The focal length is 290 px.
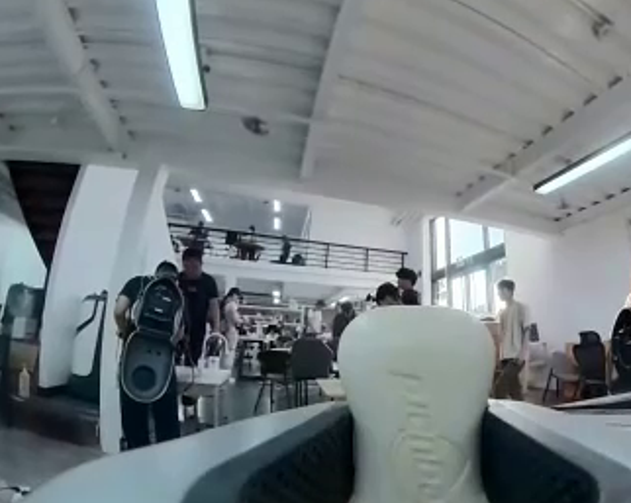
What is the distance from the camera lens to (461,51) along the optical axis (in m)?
1.55

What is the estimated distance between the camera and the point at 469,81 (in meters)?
1.75

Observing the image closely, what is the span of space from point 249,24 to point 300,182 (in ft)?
5.66

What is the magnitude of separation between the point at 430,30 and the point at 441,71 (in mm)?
339

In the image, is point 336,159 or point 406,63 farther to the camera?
point 336,159

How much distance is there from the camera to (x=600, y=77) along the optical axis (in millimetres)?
1262

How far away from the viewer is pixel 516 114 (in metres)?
1.89

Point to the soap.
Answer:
(412, 437)

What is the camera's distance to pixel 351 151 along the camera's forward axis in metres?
2.86

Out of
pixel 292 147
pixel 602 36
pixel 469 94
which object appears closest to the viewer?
pixel 602 36

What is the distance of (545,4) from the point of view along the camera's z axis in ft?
3.42

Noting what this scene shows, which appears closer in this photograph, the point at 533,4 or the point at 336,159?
the point at 533,4

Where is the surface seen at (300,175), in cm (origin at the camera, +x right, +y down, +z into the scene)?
(-17.6, -82.7, 327.3)

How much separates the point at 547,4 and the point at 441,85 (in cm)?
90.8

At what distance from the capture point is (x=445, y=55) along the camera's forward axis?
5.320 feet

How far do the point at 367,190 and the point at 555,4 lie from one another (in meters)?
2.51

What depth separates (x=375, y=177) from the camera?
10.698 ft

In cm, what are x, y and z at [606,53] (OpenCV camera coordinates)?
(174.5, -137.6, 109.5)
